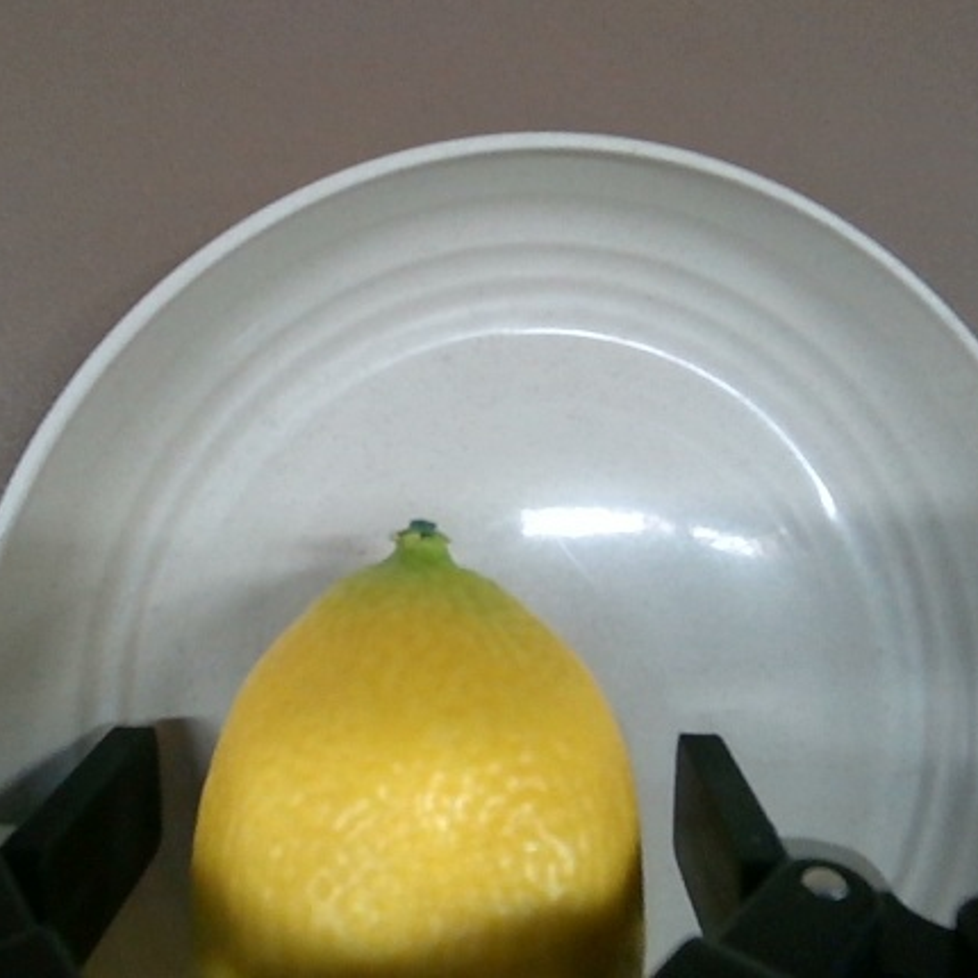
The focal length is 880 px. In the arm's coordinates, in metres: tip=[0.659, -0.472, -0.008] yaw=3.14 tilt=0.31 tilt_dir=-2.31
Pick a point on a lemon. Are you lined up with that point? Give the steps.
Lemon: at (417, 808)
Spot straight below the gripper: (417, 775)
Gap right in the image ≈ -0.009 m
Gap up in the image ≈ 0.011 m (measured parallel to the ground, though from here the point appears below the landing spot)
Image right, in the arm's axes = (cos(yaw), sin(yaw)) = (cos(3.14), sin(3.14)) = (-1.000, 0.002)
Image up, in the arm's axes = (-sin(yaw), cos(yaw)) = (-0.002, -1.000)
Move = gap right * image right + gap up * image up = -0.009 * (-1.000, 0.002) + 0.011 * (-0.002, -1.000) = (0.009, -0.011) m
Target = tip + move = (0.659, -0.472) + (0.009, -0.011) = (0.668, -0.483) m
Length of the move = sqrt(0.009^2 + (-0.011)^2) = 0.014 m
Lined up (within 0.02 m)? 0.014 < 0.02, so yes
